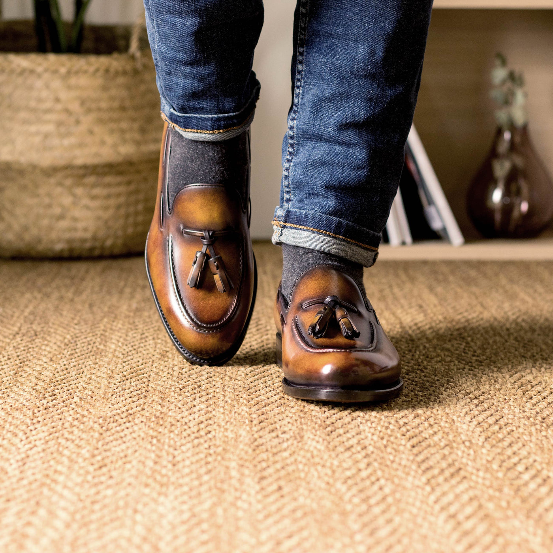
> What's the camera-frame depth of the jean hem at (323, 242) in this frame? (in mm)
1121mm from the camera.
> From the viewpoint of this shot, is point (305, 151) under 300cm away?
yes
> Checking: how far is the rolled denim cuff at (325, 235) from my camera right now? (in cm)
It's 112.0cm away.
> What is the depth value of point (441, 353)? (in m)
Around 1.254m.
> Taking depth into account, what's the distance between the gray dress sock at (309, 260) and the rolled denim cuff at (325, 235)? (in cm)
Just about 4.2cm.
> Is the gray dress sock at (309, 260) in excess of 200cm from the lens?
no
